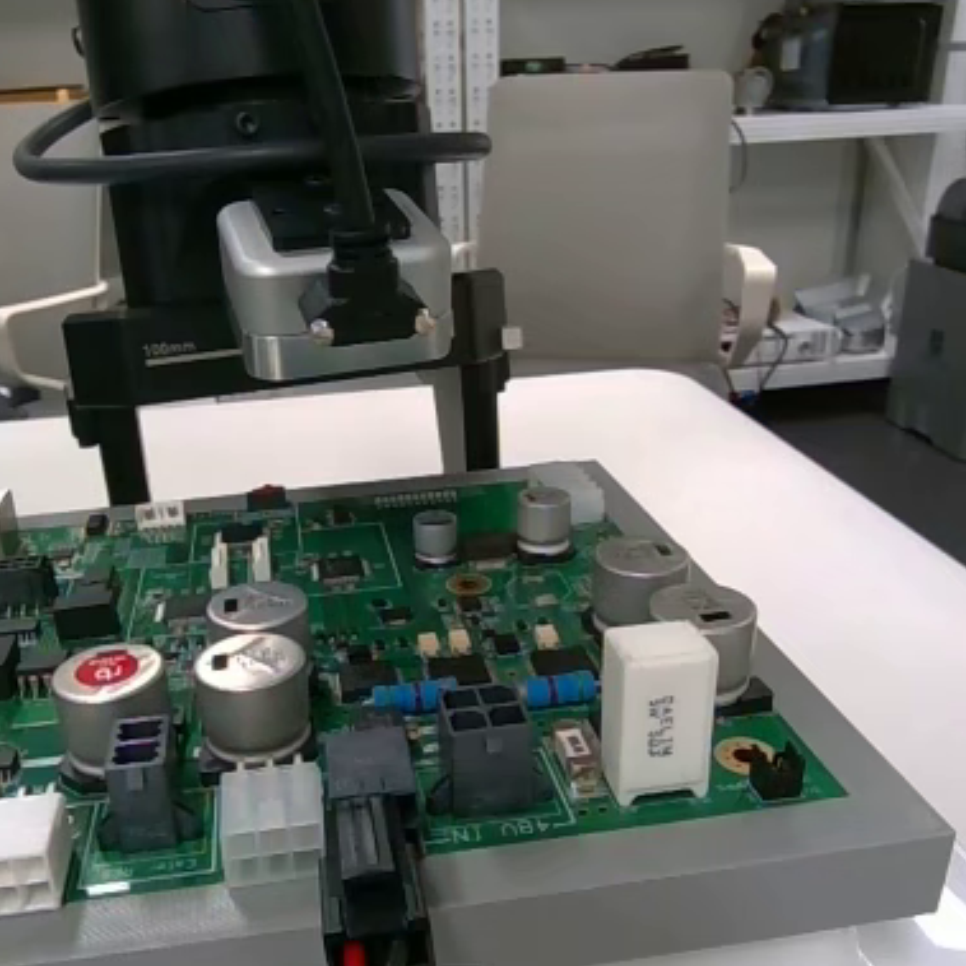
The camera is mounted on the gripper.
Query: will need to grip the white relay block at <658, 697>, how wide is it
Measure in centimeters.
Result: Roughly 1.6 cm.
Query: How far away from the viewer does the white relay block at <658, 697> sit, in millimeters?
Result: Looks like 142 mm.
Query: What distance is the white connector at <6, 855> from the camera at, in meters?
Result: Looks like 0.132 m.
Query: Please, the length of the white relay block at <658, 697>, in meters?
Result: It's about 0.025 m long.
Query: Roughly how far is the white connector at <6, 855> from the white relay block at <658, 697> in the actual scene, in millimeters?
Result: Looks like 92 mm.
